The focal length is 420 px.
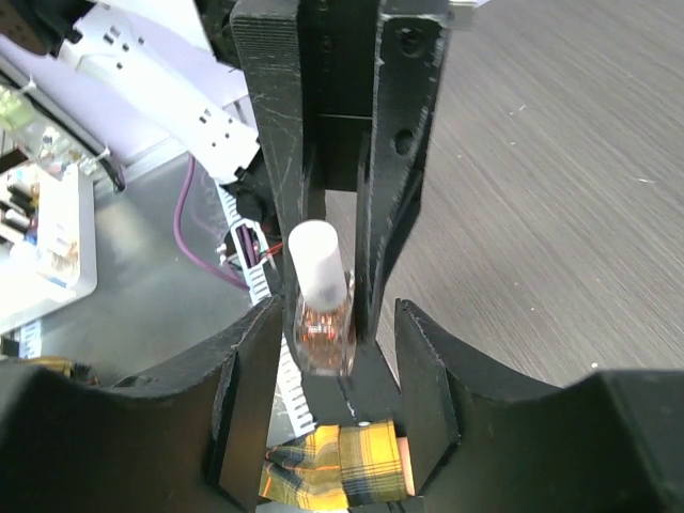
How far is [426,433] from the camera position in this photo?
0.089 meters

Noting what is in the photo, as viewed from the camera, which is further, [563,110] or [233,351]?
[563,110]

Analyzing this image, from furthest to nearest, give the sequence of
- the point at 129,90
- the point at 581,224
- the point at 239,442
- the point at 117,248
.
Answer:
the point at 117,248 → the point at 581,224 → the point at 129,90 → the point at 239,442

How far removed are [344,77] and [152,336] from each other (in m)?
0.540

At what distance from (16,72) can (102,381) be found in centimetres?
45.9

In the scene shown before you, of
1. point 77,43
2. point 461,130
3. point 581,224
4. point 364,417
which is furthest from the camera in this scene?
point 461,130

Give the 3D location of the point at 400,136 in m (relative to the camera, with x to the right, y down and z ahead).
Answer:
(0.020, -0.042, 0.148)

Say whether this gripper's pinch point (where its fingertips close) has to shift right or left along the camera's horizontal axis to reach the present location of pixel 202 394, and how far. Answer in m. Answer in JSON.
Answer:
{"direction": "left", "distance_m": 0.019}

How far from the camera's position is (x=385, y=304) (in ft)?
1.689

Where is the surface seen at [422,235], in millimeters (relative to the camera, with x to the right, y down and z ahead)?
(103, -26, 543)

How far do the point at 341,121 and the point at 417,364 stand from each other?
0.371 feet

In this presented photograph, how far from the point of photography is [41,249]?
0.612m

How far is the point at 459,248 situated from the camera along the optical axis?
0.521 m

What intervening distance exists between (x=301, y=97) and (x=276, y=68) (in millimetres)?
12

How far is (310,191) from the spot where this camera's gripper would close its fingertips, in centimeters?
4.6

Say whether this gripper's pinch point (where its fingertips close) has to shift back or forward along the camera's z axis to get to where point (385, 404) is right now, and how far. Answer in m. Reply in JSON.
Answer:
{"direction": "forward", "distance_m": 0.311}

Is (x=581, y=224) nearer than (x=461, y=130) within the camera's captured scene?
Yes

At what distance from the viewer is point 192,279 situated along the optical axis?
61.3 centimetres

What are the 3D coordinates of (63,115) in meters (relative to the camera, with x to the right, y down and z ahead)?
(-0.449, -0.225, 0.664)

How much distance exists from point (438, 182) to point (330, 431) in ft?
1.141

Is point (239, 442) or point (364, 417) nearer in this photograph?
point (239, 442)

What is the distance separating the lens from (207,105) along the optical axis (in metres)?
0.439

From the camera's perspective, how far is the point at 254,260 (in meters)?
0.595

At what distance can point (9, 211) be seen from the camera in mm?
692

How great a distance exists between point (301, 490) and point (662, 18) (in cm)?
77.8

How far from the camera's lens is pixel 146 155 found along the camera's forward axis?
76.1 cm

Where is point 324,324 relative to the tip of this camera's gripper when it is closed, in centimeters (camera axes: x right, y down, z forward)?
(-0.4, 0.6, -0.2)
